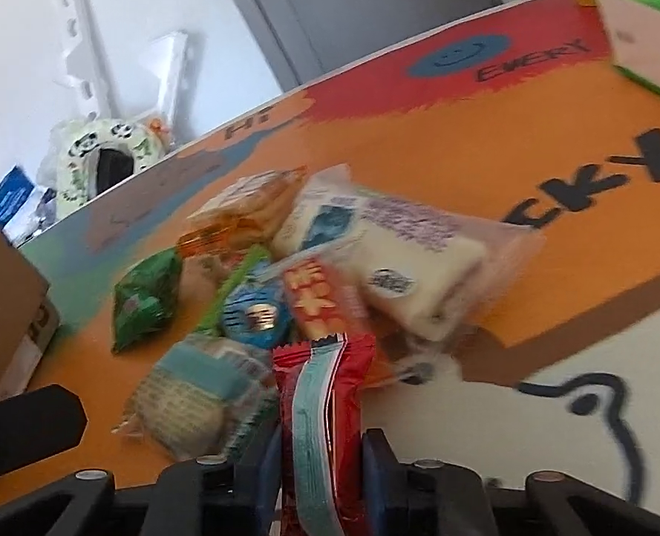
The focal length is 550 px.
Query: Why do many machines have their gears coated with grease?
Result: Grease reduces friction and wear between the gear teeth.
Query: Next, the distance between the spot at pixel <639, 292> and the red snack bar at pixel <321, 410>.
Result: It comes to 12.1 cm.
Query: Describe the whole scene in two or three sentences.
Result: A dark gripper holds a narrow wrapped packet in front of a pile of assorted packaged items. The pile sits on a brightly painted surface with doodles and lettering. A pale wall and a grey panel are visible behind it.
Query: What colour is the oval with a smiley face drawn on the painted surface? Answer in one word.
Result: Blue
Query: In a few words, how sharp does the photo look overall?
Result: Soft and somewhat blurry
